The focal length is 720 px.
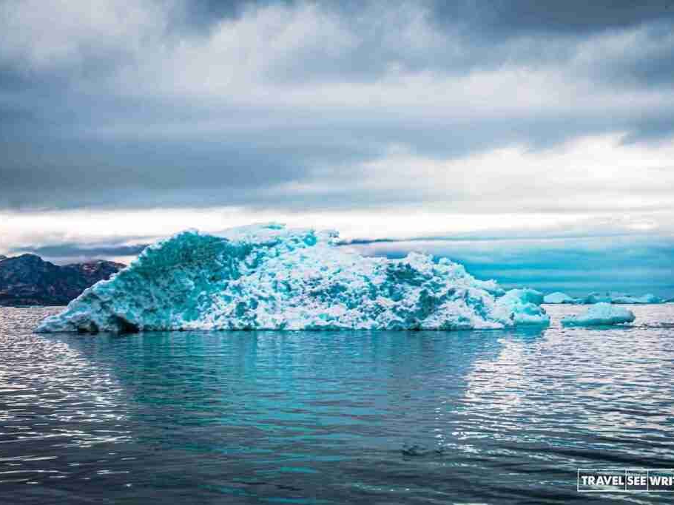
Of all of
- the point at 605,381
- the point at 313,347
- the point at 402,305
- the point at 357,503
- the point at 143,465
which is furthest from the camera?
the point at 402,305

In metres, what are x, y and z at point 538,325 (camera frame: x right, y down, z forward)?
(14.24, 5.17, 50.75)

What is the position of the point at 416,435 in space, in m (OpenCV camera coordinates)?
(1.27, 2.93, 11.52)

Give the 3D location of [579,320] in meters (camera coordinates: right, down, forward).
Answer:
(17.11, 4.81, 50.79)

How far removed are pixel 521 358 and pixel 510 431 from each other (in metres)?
13.5

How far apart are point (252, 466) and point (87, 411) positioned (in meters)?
5.74

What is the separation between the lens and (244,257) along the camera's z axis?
44.1 meters

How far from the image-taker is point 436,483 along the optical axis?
8.65m

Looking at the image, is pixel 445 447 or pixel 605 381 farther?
pixel 605 381

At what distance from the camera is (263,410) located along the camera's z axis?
13974mm

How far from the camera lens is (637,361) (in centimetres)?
2361

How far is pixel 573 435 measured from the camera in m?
11.4

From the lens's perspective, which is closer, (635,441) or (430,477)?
(430,477)

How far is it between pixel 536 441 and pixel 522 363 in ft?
40.5

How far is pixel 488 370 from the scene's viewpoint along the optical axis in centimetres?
2054

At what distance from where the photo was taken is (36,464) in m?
9.57

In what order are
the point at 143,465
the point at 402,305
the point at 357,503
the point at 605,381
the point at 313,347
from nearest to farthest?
the point at 357,503 < the point at 143,465 < the point at 605,381 < the point at 313,347 < the point at 402,305

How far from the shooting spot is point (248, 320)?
1671 inches

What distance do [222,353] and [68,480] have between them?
62.1 feet

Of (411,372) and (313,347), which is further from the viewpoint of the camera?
(313,347)

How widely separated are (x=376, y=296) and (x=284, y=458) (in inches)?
1286

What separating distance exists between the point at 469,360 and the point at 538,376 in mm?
4563

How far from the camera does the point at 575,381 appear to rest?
18.4 m
